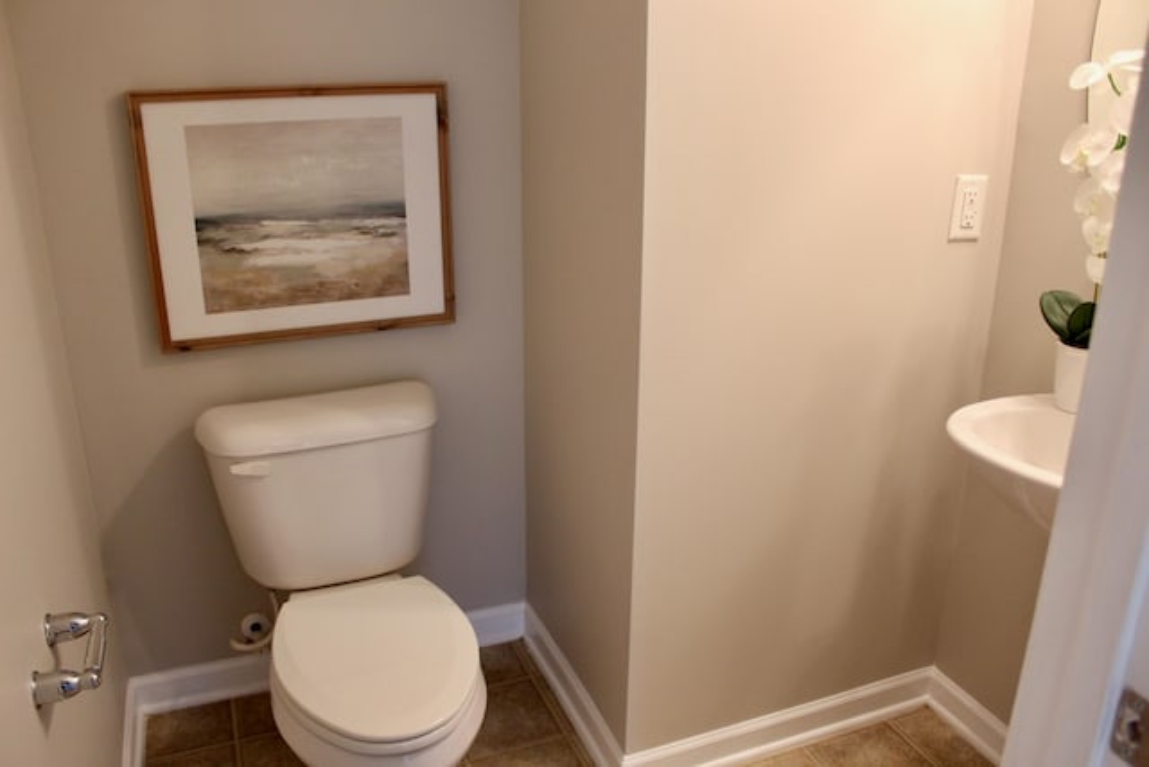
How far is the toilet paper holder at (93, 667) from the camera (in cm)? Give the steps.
Edges: (68, 611), (68, 699)
Actual span ~ 11.0 cm
Span in the image = 699 - 611 = 88 px
Focal length ~ 880 px
Distance from the camera = focal length * actual span / span in the image = 880 * 11.0 / 88 = 110.0 cm
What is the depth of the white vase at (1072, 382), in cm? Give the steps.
Edges: (1073, 347), (1062, 409)
Actual span ~ 11.4 cm
Span in the image = sqrt((1073 - 1062)**2 + (409 - 347)**2) = 63 px
Distance from the camera = focal length * actual span / span in the image = 880 * 11.4 / 63 = 159.2 cm
